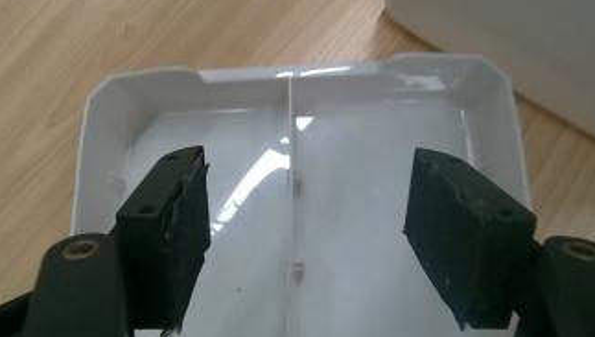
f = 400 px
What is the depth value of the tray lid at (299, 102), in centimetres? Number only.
19.1
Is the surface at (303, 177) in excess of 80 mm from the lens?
Yes
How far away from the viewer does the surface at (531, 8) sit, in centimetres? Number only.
14.1
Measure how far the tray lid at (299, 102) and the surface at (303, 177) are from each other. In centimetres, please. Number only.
3.7
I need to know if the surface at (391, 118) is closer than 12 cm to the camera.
No
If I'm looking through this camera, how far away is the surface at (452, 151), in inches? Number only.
7.1
